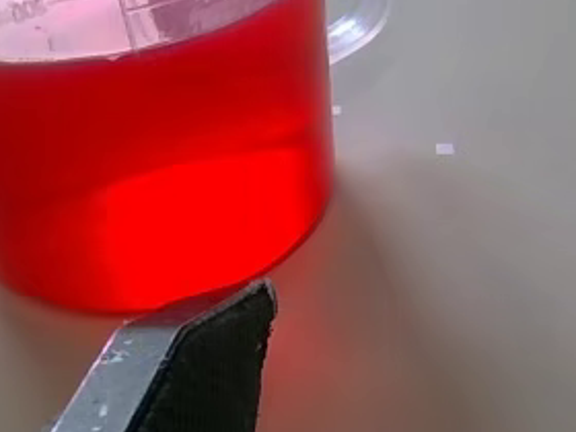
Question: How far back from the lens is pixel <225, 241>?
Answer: Roughly 0.168 meters.

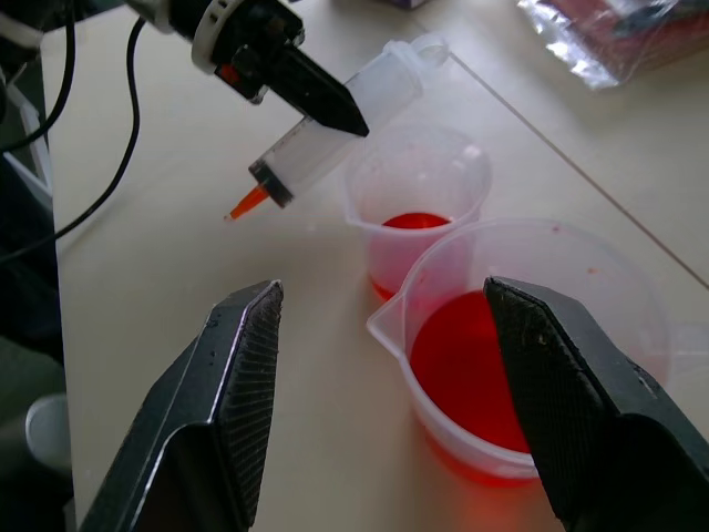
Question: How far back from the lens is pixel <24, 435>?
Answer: Roughly 0.362 meters.

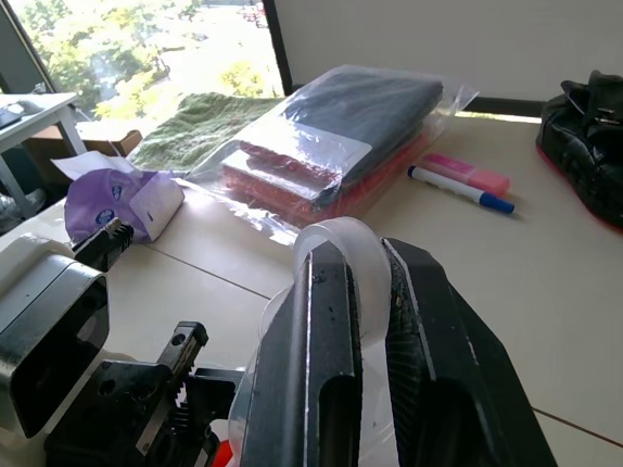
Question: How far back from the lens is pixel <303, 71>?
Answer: Roughly 1.012 meters.

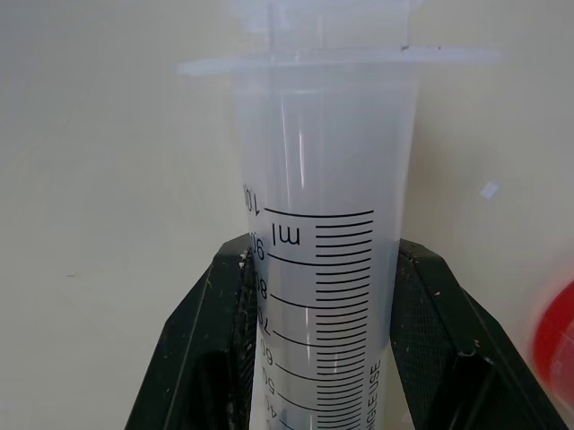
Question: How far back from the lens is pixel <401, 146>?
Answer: Roughly 0.074 meters.

